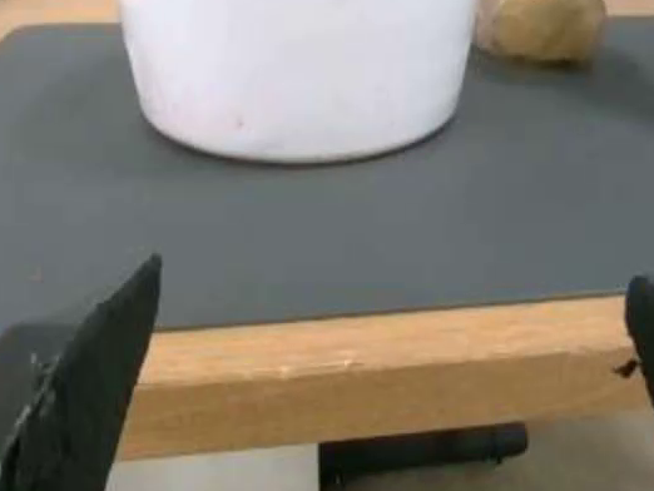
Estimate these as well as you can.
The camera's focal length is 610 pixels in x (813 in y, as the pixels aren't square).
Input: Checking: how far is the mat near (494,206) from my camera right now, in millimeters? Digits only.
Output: 287
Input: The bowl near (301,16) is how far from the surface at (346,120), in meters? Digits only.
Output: 0.048
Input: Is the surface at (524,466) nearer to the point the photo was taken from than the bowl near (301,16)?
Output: no
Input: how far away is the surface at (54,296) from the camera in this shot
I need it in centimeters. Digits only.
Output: 23.0
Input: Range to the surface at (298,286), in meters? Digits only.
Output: 0.239
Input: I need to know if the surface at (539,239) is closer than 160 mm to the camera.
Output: no
